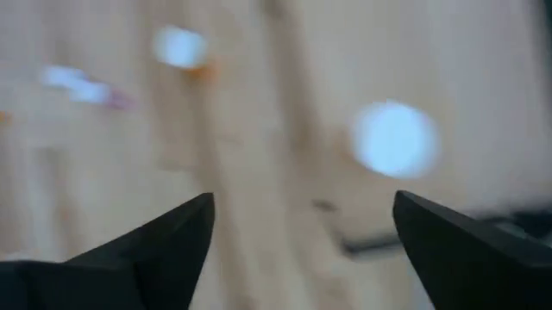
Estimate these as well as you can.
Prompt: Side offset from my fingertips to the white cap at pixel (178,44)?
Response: Left: 5.0 inches.

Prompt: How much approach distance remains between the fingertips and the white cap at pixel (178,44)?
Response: 9.9 inches.

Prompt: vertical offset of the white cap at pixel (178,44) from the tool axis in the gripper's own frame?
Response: Up: 2.5 inches.

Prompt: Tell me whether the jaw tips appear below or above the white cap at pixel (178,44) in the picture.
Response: Below.

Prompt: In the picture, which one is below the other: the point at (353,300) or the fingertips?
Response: The point at (353,300).

